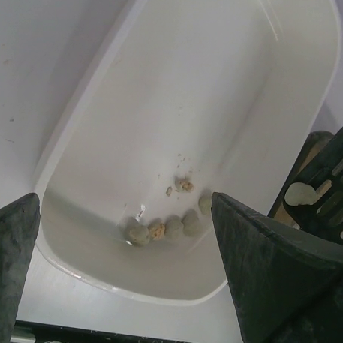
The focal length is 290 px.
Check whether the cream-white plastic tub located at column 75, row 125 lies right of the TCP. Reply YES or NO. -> NO
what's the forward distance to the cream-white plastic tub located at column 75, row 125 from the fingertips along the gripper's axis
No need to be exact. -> 4 in
